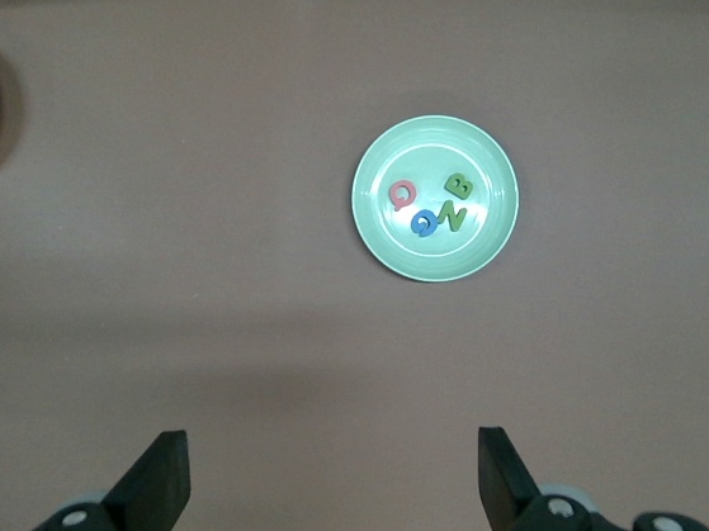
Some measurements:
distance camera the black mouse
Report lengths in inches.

Black mouse not visible

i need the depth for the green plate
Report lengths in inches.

About 23.2 inches

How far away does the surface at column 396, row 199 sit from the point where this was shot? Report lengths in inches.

About 23.4 inches

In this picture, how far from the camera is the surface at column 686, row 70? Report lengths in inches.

About 23.4 inches

